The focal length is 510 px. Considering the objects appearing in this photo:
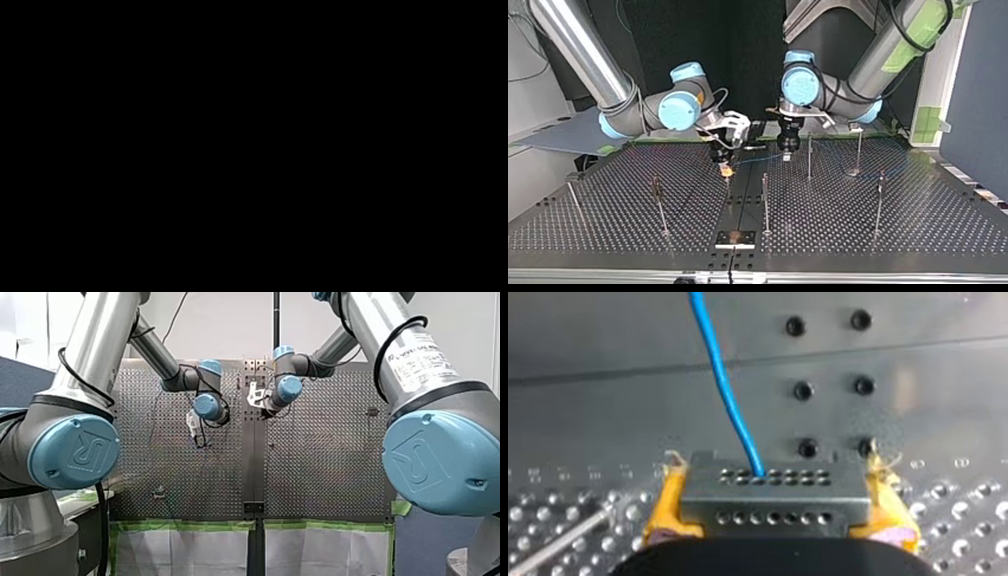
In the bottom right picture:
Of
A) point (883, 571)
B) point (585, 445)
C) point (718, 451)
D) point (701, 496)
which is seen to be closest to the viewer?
point (883, 571)

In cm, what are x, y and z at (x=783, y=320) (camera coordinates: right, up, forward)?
(1.2, 5.4, 24.6)

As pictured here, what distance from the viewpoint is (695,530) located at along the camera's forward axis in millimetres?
116

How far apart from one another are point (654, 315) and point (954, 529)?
18.5 centimetres

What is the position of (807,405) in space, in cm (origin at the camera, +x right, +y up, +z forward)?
(2.5, 1.4, 25.4)

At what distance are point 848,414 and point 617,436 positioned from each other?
129mm

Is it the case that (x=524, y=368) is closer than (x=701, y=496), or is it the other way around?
(x=701, y=496)

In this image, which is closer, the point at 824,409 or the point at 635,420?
the point at 824,409

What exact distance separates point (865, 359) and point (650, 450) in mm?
127

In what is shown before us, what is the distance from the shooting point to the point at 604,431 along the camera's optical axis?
29.0 centimetres

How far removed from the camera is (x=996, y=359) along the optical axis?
0.226 m

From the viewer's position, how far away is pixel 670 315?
260 millimetres

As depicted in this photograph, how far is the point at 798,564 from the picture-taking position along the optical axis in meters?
0.081

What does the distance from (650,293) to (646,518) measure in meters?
0.126

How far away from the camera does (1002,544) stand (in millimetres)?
247

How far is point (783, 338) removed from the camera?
248 millimetres

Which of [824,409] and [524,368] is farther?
[524,368]

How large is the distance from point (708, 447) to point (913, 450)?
106 millimetres

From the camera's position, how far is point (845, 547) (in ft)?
0.277

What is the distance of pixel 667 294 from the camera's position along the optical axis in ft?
0.846

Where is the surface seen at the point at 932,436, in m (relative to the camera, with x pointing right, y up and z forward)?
(0.083, -0.001, 0.242)

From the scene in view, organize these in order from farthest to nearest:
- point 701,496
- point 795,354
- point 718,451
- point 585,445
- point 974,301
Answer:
point 585,445, point 718,451, point 795,354, point 974,301, point 701,496
